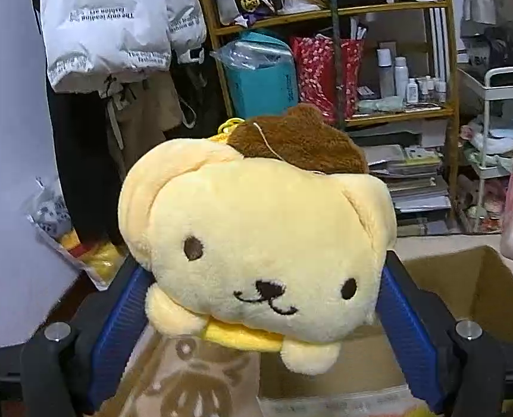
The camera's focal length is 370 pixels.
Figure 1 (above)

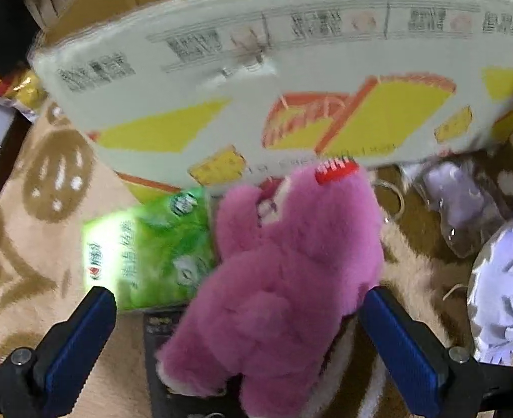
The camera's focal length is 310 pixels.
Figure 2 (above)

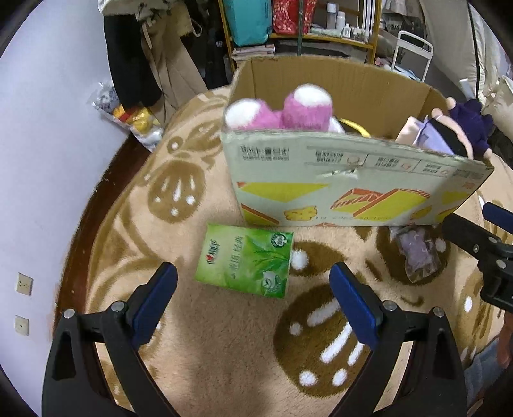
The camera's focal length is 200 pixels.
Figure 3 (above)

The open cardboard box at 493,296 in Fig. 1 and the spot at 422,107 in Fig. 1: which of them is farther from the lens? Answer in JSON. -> {"estimate": "spot at 422,107 in Fig. 1"}
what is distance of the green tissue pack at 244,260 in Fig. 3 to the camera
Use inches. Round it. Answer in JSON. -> {"estimate_in": 6}
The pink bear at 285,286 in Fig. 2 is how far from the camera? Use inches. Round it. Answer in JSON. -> {"estimate_in": 4}
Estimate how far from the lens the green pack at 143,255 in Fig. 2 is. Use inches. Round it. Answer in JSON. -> {"estimate_in": 5}
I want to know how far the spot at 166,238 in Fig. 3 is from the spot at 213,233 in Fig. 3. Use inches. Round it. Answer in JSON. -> {"estimate_in": 3}
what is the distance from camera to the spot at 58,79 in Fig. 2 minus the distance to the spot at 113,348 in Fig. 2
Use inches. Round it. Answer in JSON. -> {"estimate_in": -3}
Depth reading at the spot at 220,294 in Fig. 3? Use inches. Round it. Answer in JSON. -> {"estimate_in": 7}
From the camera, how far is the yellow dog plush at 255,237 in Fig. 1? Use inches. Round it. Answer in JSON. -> {"estimate_in": 4}
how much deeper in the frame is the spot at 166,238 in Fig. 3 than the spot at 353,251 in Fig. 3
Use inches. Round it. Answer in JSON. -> {"estimate_in": 2}
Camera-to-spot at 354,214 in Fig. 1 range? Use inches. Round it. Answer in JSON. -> {"estimate_in": 4}
